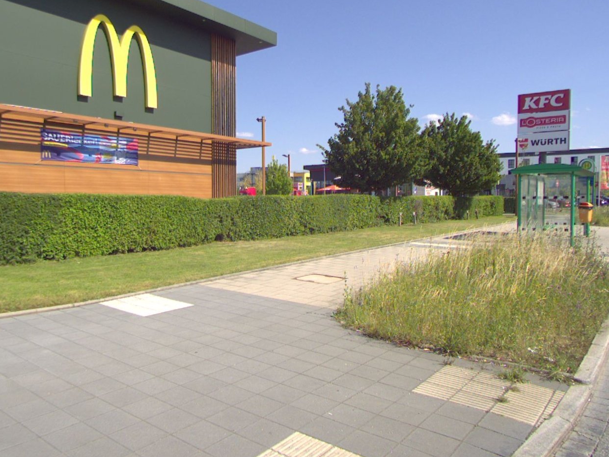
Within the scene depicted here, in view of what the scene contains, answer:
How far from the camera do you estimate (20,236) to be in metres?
9.75

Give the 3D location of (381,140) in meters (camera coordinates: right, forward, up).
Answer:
(3.46, 22.63, 3.84)

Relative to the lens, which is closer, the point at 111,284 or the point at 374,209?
the point at 111,284

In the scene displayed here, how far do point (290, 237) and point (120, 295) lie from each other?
31.0 feet

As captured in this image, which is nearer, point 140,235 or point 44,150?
point 140,235

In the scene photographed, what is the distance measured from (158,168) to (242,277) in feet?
39.8

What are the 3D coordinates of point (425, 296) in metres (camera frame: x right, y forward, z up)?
(1.65, 6.99, -0.90)

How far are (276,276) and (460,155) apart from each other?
948 inches

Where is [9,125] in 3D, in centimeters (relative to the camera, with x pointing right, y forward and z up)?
(-948, 1474, 320)

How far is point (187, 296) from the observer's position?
733 centimetres

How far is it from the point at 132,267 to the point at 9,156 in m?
8.38

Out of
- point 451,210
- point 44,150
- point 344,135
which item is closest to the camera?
point 44,150

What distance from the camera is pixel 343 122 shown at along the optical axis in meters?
25.3

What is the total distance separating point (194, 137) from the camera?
21215mm

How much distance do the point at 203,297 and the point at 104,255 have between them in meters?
5.03

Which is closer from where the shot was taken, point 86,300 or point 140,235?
point 86,300

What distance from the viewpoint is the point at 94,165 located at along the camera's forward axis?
17226 millimetres

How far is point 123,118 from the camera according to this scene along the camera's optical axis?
18.2 m

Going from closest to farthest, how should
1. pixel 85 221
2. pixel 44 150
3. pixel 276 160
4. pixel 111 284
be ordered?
pixel 111 284, pixel 85 221, pixel 44 150, pixel 276 160

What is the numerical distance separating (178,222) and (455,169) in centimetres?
2204

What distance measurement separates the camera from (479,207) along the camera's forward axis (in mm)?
35132

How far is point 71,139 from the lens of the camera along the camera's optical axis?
54.1 ft

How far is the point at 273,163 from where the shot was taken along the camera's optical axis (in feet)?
156
